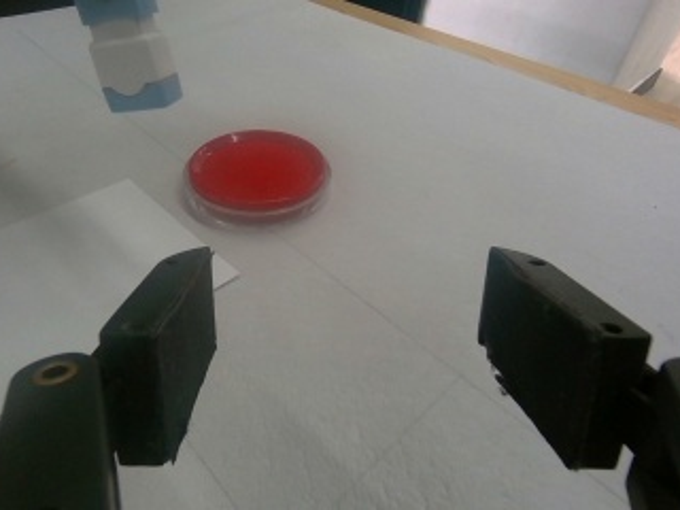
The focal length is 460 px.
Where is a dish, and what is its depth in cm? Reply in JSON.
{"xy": [258, 173], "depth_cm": 25.2}
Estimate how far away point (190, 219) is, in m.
0.240
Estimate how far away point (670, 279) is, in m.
0.219
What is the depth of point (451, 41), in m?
0.494
